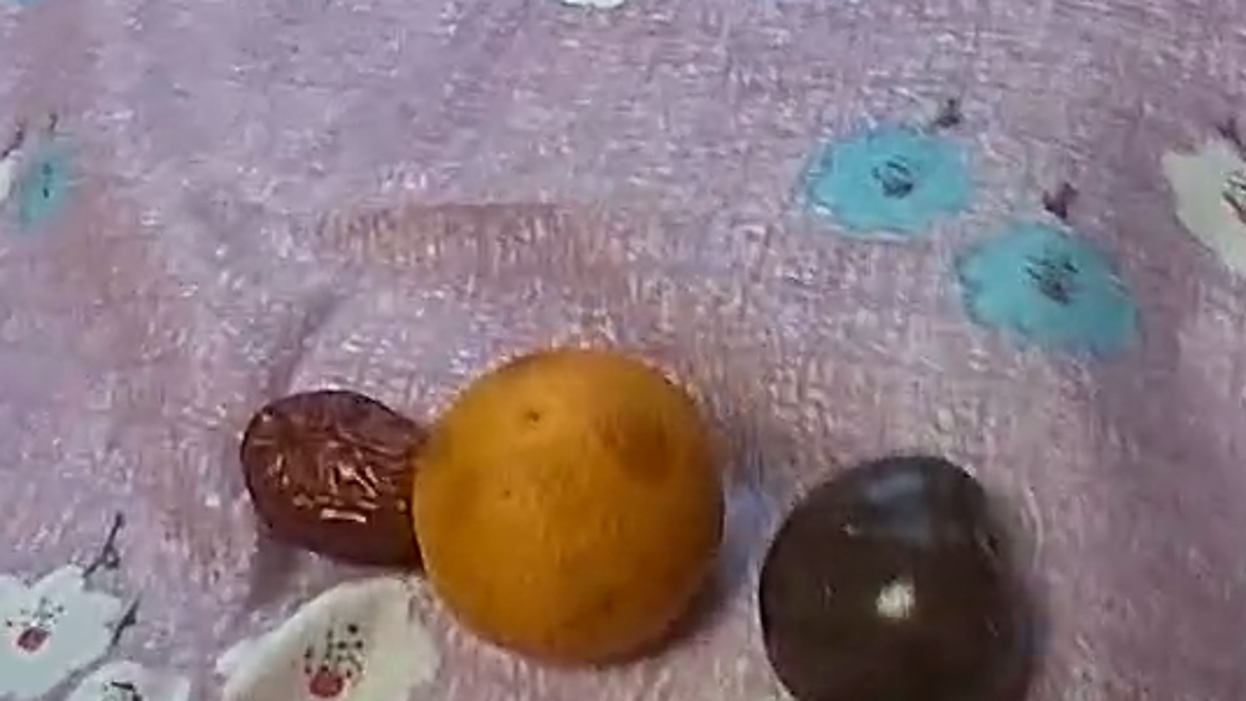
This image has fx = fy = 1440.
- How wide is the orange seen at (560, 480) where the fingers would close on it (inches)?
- Best guess: 1.2 inches.
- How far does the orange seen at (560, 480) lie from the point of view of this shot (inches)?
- Close to 5.4 inches.
